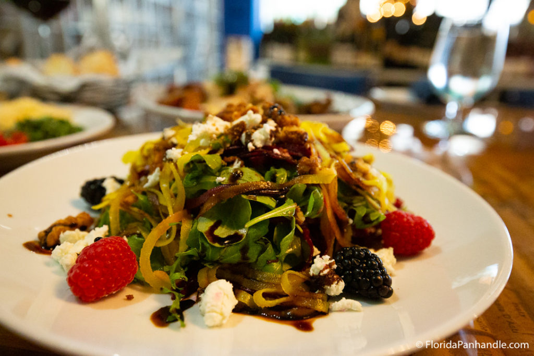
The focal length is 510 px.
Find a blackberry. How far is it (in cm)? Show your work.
Location: (363, 272)
Edge pixels: (337, 250), (390, 296)
Size in pixels = √((390 − 337)² + (296 − 250)²) = 70 px
Actual size ≈ 2.8 cm
Depth = focal length × actual size / size in pixels = 510 × 2.8 / 70 = 20.4 cm
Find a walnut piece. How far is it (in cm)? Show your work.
Location: (62, 226)
Edge pixels: (39, 241), (89, 216)
Size in pixels = √((89 − 39)² + (241 − 216)²) = 56 px
Actual size ≈ 2.6 cm
Depth = focal length × actual size / size in pixels = 510 × 2.6 / 56 = 23.7 cm
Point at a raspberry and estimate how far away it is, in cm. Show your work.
Location: (102, 269)
Edge pixels: (72, 292), (130, 248)
Size in pixels = √((130 − 72)² + (292 − 248)²) = 73 px
Actual size ≈ 2.8 cm
Depth = focal length × actual size / size in pixels = 510 × 2.8 / 73 = 19.6 cm
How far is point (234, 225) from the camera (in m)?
0.221
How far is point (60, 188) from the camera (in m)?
0.263
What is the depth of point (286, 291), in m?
0.205
